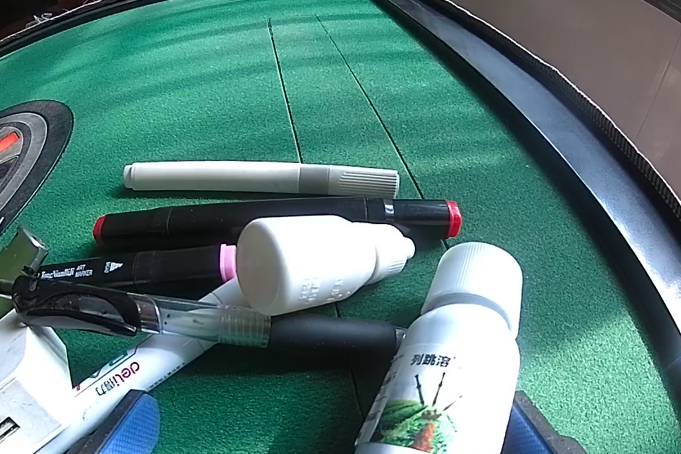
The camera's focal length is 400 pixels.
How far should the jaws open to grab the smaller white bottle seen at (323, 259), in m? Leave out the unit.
0.025
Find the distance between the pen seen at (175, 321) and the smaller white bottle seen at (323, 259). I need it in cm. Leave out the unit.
4.5
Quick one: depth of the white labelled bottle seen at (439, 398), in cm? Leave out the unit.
8.3
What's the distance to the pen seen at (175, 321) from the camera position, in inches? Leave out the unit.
4.2
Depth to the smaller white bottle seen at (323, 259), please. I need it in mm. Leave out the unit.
104
